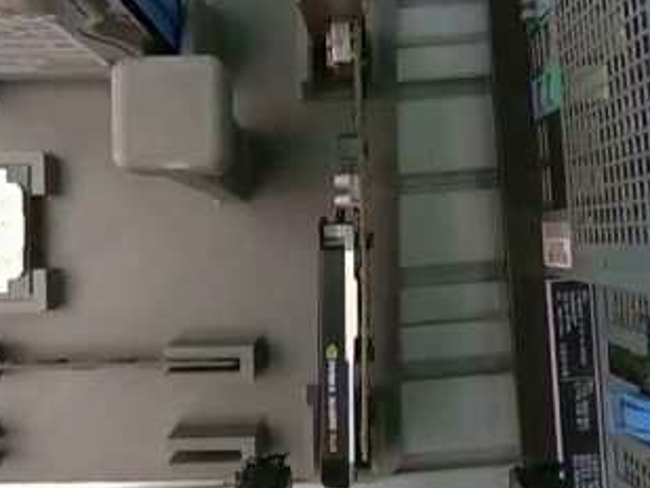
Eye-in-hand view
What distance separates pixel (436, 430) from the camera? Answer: approximately 35.5 cm
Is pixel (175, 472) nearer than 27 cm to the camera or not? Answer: nope
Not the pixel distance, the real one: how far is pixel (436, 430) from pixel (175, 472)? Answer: approximately 11.0 cm
